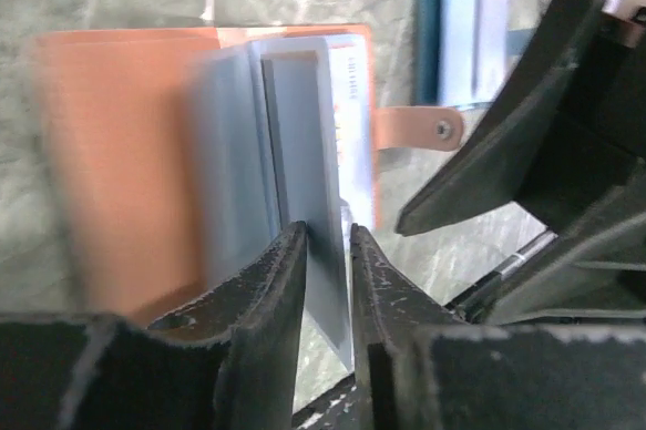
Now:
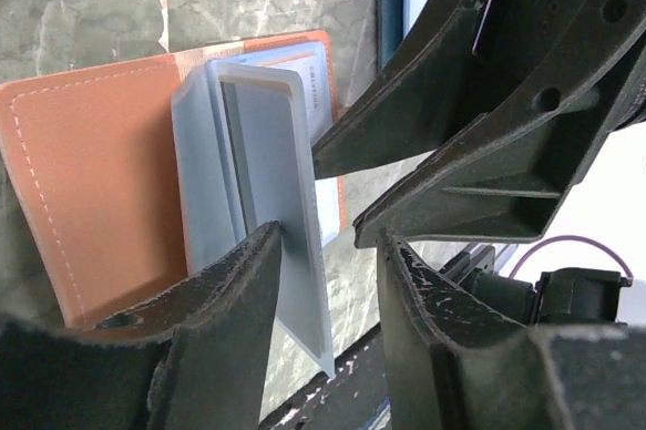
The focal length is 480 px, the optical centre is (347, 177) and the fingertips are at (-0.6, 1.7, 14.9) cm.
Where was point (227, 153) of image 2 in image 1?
[265, 138]
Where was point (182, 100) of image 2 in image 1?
[221, 73]
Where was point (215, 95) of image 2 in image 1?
[255, 74]
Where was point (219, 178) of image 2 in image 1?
[256, 164]
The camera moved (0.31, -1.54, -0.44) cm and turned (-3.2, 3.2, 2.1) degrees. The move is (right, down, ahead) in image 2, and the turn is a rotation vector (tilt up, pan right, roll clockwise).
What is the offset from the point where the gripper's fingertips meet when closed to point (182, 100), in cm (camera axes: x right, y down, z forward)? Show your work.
In image 1: (221, 73)
Lens distortion: small
Corrected for the turn = (221, 73) rotated by (3.2, -3.2, -2.1) degrees = (186, 48)
Parallax in y = 48 - 100 = -52 px
Pixels from centre = 48 - 177 = -129 px
Depth = (focal length * move down - pixels from centre * move ahead) / parallax = (480 * (-1.54) - (-129) * (-0.44)) / (-52) = (-739.2 - 56.76) / (-52) = -795.96 / (-52) = 15.3 cm
Right of the camera = (x - centre x) * depth / focal length = (182 - 347) * 15.3 / 480 = -5.3 cm
Down from the camera = (y - centre y) * depth / focal length = (100 - 177) * 15.3 / 480 = -2.5 cm
Offset = (right, down, depth) - fingertips = (-5.3, -2.5, 15.3) - (-0.6, 1.7, 14.9) = (-4.7, -4.2, 0.4) cm
If I closed now, would that point be between the fingertips? no
